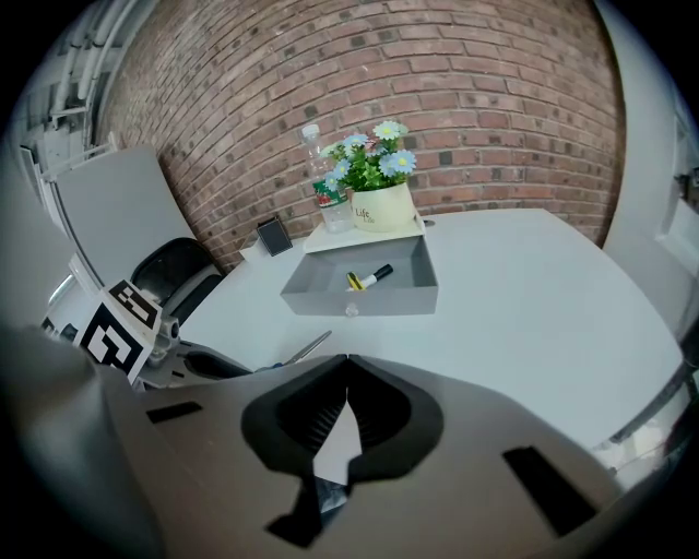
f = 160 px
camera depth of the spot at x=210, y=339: 31.0 centimetres.
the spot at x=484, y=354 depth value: 15.4 centimetres.
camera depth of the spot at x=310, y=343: 24.1 centimetres.
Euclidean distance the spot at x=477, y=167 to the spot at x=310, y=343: 65.6 centimetres.
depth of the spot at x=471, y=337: 17.6 centimetres.
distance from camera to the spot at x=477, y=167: 38.6 centimetres.
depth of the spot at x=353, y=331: 24.0 centimetres.
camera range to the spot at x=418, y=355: 18.3 centimetres.
